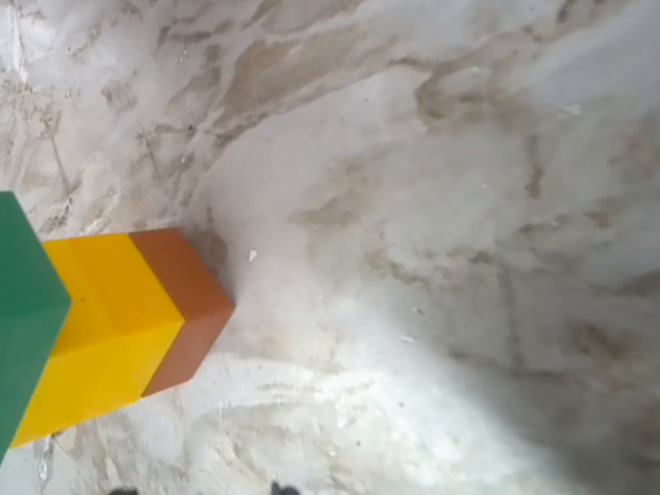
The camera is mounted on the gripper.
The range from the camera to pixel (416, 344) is 5 inches.
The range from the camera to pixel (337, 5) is 5 inches.
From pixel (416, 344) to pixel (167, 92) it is 4 inches.
